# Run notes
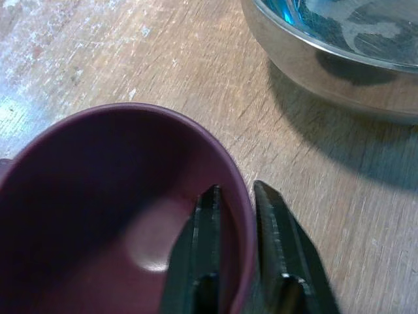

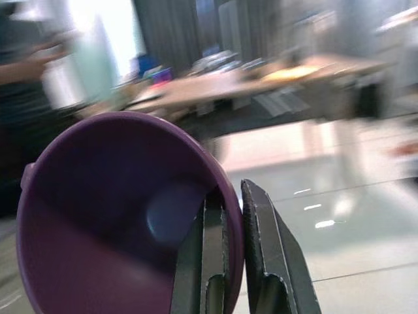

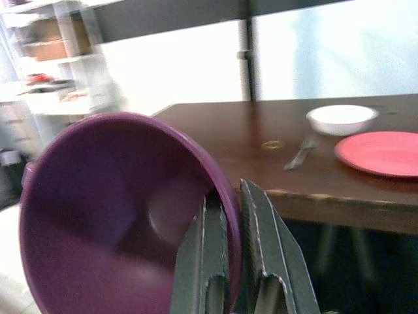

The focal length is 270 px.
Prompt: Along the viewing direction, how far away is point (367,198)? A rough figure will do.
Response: Point (367,198) sits 42 cm from the camera.

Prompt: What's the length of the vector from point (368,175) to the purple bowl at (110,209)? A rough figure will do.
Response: The 3D distance between point (368,175) and the purple bowl at (110,209) comes to 49 cm.

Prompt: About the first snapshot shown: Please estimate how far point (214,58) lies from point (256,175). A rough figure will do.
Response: Between point (214,58) and point (256,175), the distance is 9 cm.

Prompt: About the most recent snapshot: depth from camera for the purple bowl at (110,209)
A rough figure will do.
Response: The camera sees the purple bowl at (110,209) at a depth of 13 cm.

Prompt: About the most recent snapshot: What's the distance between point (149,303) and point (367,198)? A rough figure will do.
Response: The distance from point (149,303) to point (367,198) is 41 cm.

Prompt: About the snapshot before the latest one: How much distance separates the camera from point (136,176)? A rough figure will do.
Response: From the look of it, point (136,176) is 13 cm from the camera.

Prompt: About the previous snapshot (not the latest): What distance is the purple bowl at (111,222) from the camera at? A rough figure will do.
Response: The purple bowl at (111,222) is at a depth of 13 cm.

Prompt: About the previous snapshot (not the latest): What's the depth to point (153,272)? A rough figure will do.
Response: The scene depth at point (153,272) is 13 cm.

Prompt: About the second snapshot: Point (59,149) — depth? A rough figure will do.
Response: Point (59,149) has a depth from the camera of 10 cm.

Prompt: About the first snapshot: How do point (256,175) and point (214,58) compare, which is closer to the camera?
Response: When point (256,175) and point (214,58) are compared by distance to the camera, the closer is point (256,175).

